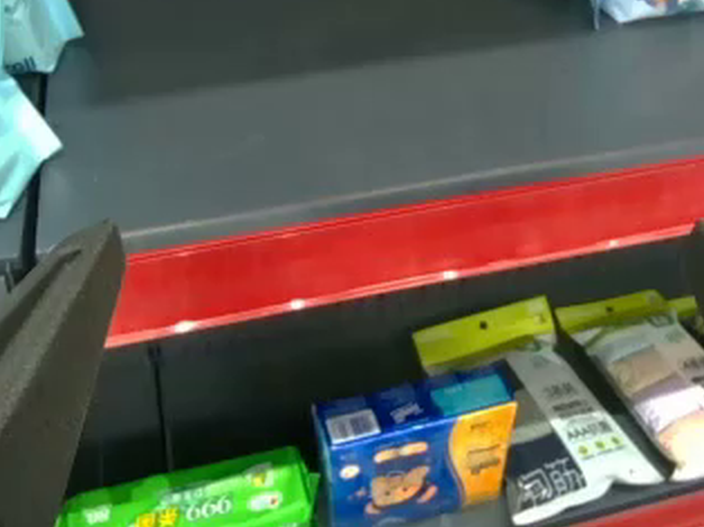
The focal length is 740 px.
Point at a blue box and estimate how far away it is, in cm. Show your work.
Pixel: (415, 438)
Edges: (326, 473), (511, 429)
Span in the image = sqrt((511 - 326)**2 + (473 - 429)**2) = 190 px
Actual span ~ 15.7 cm
Depth = focal length * actual span / span in the image = 740 * 15.7 / 190 = 61.1 cm
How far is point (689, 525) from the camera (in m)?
0.698
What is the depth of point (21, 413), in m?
0.092
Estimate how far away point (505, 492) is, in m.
0.672
